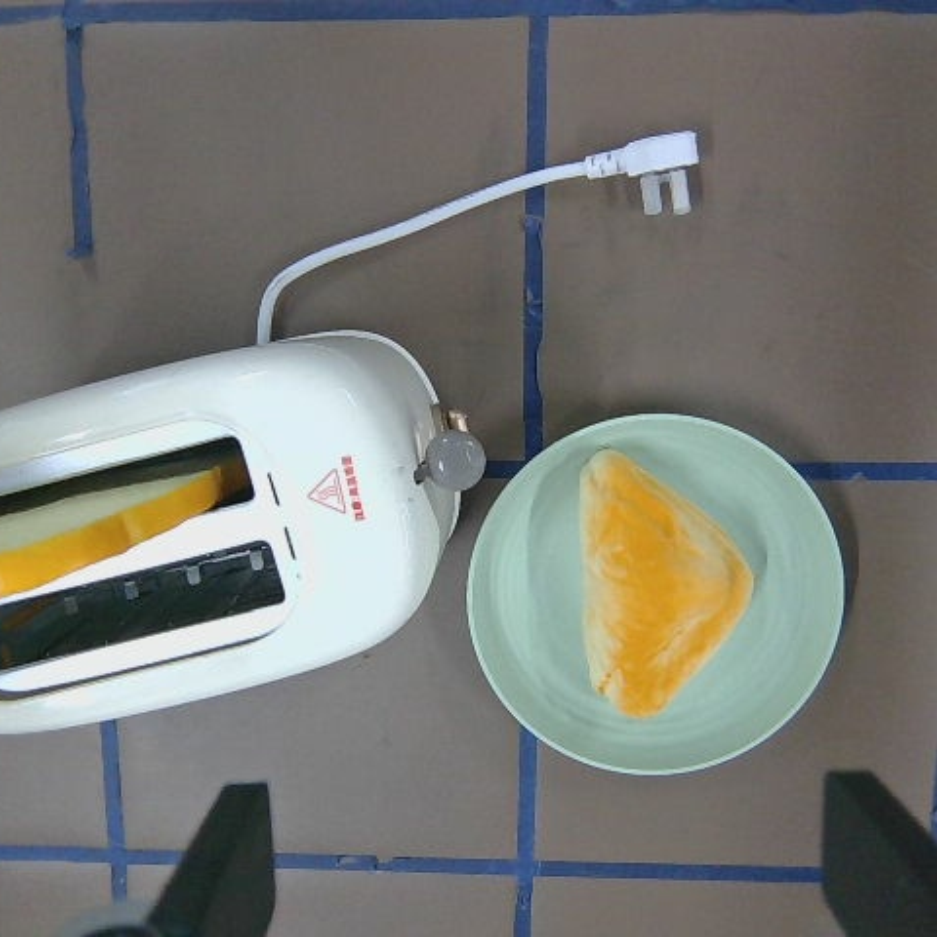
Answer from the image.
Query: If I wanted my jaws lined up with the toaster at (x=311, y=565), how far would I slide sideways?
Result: left by 2.9 in
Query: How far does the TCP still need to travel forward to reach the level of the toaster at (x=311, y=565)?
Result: 7.4 in
